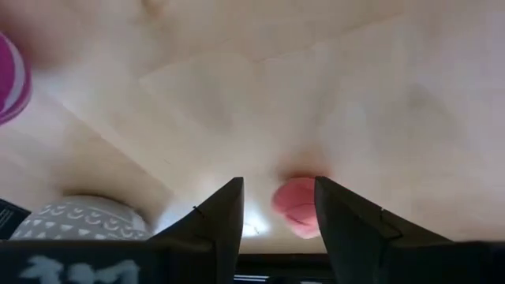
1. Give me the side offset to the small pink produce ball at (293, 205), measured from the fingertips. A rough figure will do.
About 1 centimeter right.
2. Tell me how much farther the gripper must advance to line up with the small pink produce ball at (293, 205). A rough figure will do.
Something like 1 centimeter.
